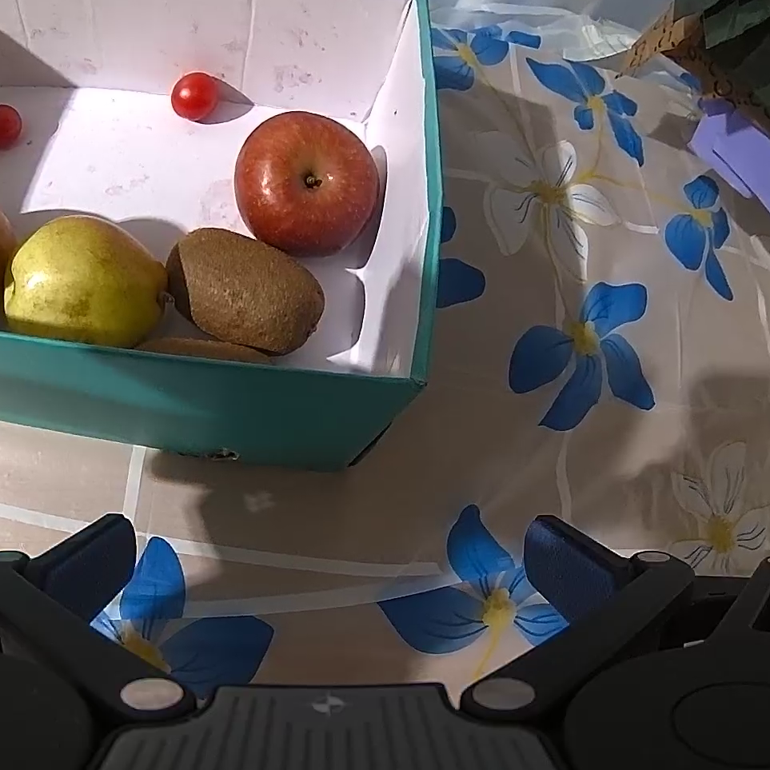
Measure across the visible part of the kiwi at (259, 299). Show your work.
Physical span ≈ 6.9 cm
Edges: (167, 261), (318, 324)
Apparent span = √((318 - 167)² + (324 - 261)²) = 164 px
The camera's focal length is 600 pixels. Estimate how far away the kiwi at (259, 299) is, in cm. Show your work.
Depth = focal length · physical span / apparent span = 600 · 6.9 / 164 = 25.2 cm
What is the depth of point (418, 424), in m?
0.266
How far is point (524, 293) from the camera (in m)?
0.302
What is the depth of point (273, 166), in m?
0.239
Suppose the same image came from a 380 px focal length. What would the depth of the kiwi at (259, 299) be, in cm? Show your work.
Depth = focal length · physical span / apparent span = 380 · 6.9 / 164 = 16.0 cm
